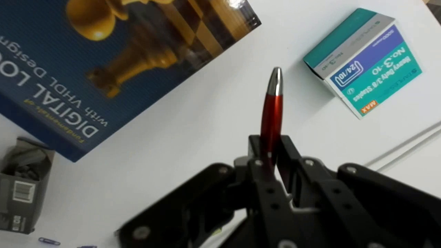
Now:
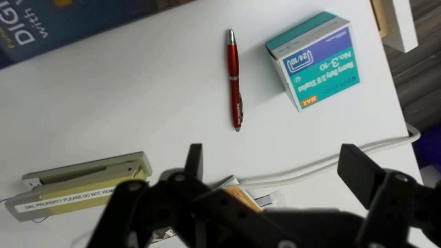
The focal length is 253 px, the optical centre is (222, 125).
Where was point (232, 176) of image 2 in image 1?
hidden
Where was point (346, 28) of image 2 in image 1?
[393, 26]
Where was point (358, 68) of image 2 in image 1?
[417, 60]
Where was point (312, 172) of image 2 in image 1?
[385, 164]
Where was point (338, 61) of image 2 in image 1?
[391, 61]
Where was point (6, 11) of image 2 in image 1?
[70, 115]
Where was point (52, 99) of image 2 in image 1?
[121, 166]
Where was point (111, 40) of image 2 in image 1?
[157, 103]
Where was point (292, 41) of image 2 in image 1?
[333, 54]
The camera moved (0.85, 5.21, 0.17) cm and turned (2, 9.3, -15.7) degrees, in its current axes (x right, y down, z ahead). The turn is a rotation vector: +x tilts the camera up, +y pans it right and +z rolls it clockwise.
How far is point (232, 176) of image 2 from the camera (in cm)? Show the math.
Same point in image 1: hidden, so can't triangulate
Estimated depth ~ 40.4 cm
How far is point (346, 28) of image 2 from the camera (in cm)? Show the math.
Same point in image 1: (393, 26)
Lens distortion: small
With the camera's turn undone = (393, 26) rotated by (-2, -9.3, 15.7) degrees = (354, 84)
Parallax in y = 84 - 28 = 56 px
Pixels from centre = 84 - 125 = -41 px
Depth = (focal length * move down - pixels from centre * move ahead) / parallax = (253 * 5.21 - (-41) * 0.17) / 56 = (1318.13 - (-6.97)) / 56 = 1325.1 / 56 = 23.7 cm
